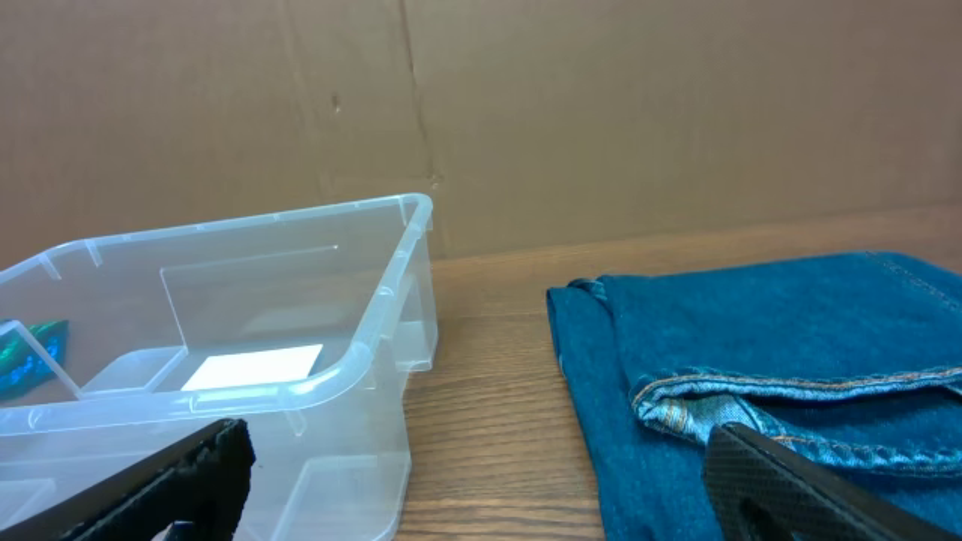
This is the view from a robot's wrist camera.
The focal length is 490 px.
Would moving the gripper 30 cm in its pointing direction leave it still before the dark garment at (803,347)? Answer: nope
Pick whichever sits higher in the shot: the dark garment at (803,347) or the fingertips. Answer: the dark garment at (803,347)
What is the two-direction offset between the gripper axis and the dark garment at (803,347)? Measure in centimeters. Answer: right by 21.0, down by 10.5
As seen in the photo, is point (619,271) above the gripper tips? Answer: yep
